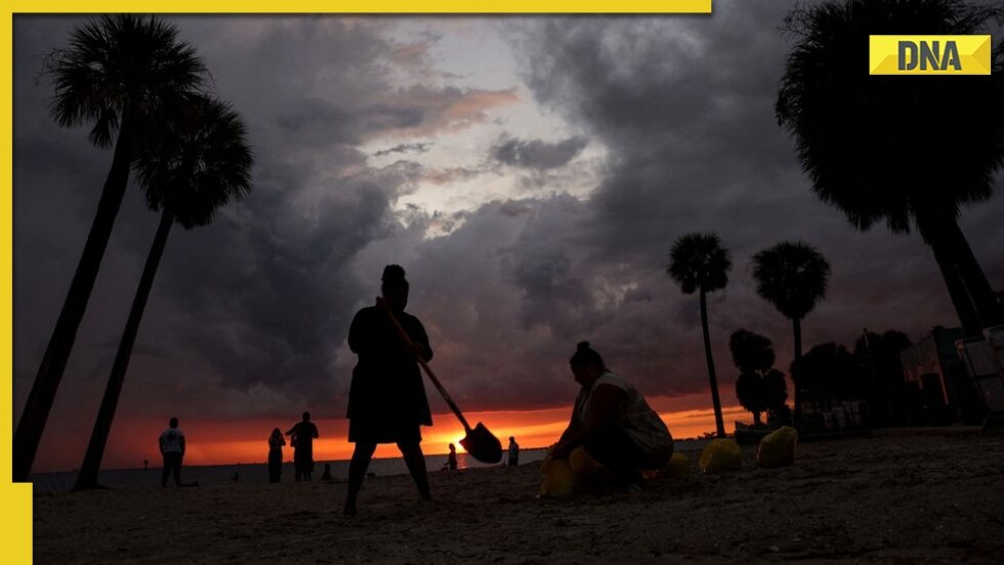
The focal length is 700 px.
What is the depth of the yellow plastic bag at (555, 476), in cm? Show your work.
Opposite edges: (558, 459), (558, 497)
True span ≈ 29.4 cm
Span in pixels = 497 - 459 = 38 px
Depth = focal length × true span / span in pixels = 700 × 29.4 / 38 = 541.6 cm
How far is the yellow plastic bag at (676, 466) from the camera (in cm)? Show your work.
Opposite edges: (658, 473), (689, 473)
True span ≈ 27.0 cm
Span in pixels = 689 - 658 = 31 px
Depth = focal length × true span / span in pixels = 700 × 27.0 / 31 = 609.7 cm
